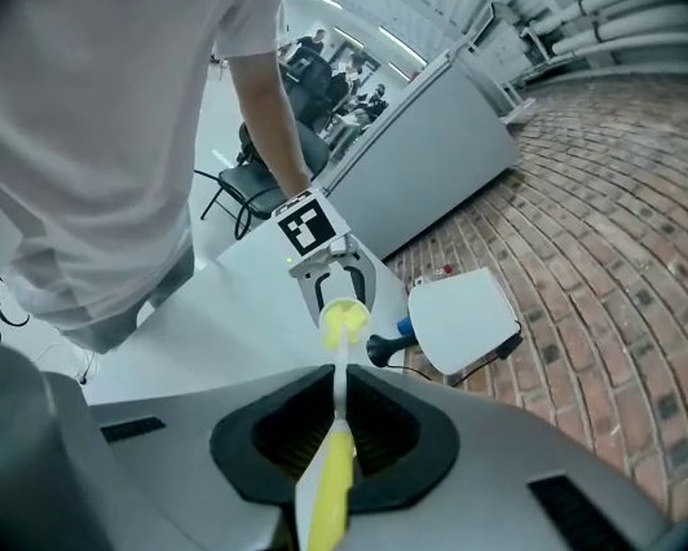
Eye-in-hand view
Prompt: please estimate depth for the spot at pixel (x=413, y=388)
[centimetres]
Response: Around 7.5 centimetres.

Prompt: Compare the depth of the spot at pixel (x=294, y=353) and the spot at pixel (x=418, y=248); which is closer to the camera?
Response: The spot at pixel (x=294, y=353).

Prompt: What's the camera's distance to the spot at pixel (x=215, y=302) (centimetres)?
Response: Around 33.8 centimetres.

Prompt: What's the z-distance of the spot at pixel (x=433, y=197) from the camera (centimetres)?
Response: Around 85.6 centimetres.

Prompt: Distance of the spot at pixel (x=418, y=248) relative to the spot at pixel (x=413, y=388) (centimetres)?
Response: Around 105.3 centimetres.

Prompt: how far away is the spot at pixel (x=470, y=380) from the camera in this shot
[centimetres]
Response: Around 39.7 centimetres.

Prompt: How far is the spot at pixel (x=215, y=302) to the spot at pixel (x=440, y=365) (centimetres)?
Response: Around 45.5 centimetres.

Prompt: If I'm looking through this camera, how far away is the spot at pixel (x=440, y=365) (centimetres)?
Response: Around 34.5 centimetres.

